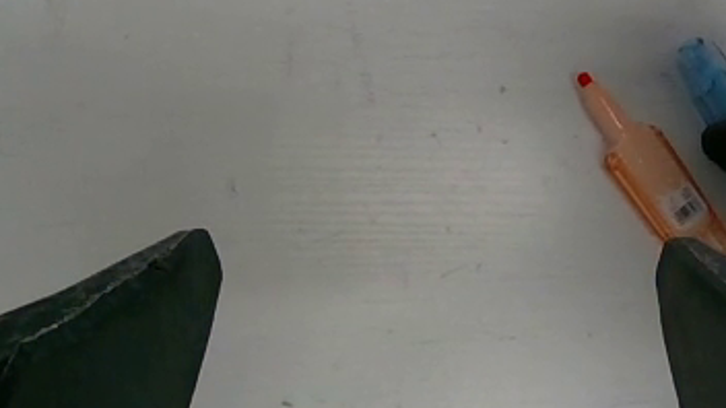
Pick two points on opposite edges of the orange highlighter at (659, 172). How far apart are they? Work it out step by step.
True span ≈ 2.6 cm
Opposite edges: (627, 197), (679, 159)
Apparent span = √((679 - 627)² + (197 - 159)²) = 64 px
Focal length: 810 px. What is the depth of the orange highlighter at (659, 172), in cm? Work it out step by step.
Distance = focal length × true span / apparent span = 810 × 2.6 / 64 = 32.9 cm
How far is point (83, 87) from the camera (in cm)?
29.6
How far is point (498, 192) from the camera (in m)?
0.32
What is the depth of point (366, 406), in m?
0.30
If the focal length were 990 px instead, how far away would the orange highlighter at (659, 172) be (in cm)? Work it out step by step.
Distance = focal length × true span / apparent span = 990 × 2.6 / 64 = 40.2 cm
